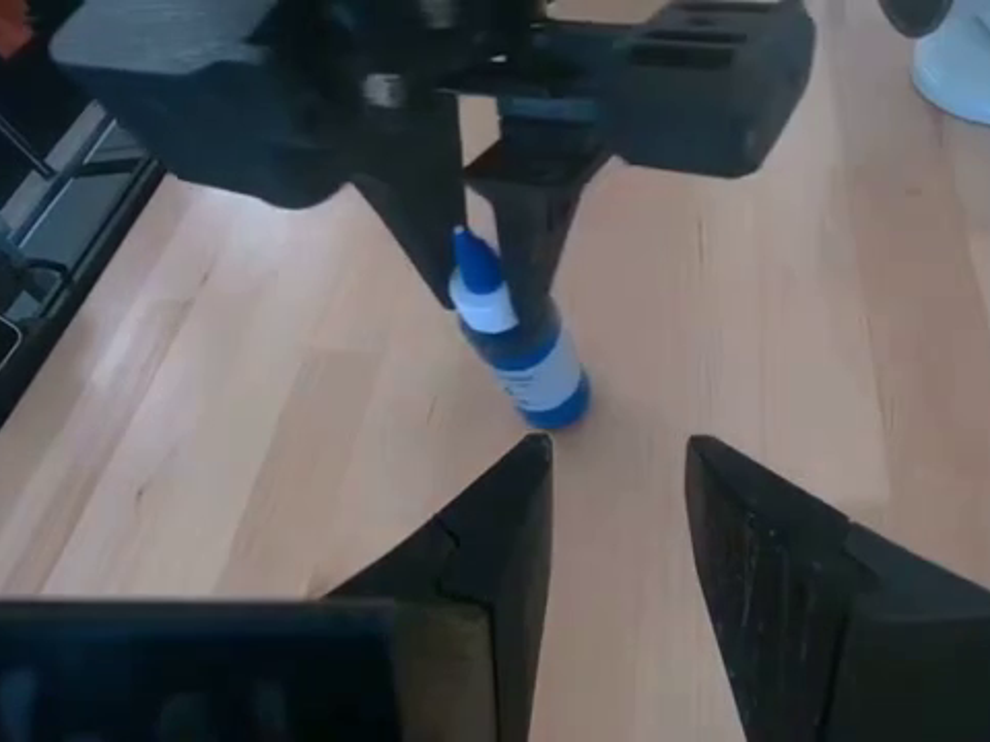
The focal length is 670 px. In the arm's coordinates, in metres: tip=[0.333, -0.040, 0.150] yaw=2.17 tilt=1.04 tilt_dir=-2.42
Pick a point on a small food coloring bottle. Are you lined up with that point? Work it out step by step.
Small food coloring bottle: pixel (524, 355)
Spot straight below the gripper: (679, 698)
Error right in the picture ≈ -0.040 m
Error up in the picture ≈ 0.104 m
Picture right, in the arm's axes = (cos(yaw), sin(yaw)) = (cos(2.17), sin(2.17)) = (-0.564, 0.826)
Picture up, in the arm's axes = (-sin(yaw), cos(yaw)) = (-0.826, -0.564)
Move = error right × picture right + error up × picture up = -0.040 × (-0.564, 0.826) + 0.104 × (-0.826, -0.564) = (-0.063, -0.092) m
Goal = tip + move = (0.333, -0.040) + (-0.063, -0.092) = (0.270, -0.132) m
Length of the move = √((-0.063)² + (-0.092)²) = 0.112 m
Lined up (within 0.02 m)? 0.112 ≥ 0.02, so no
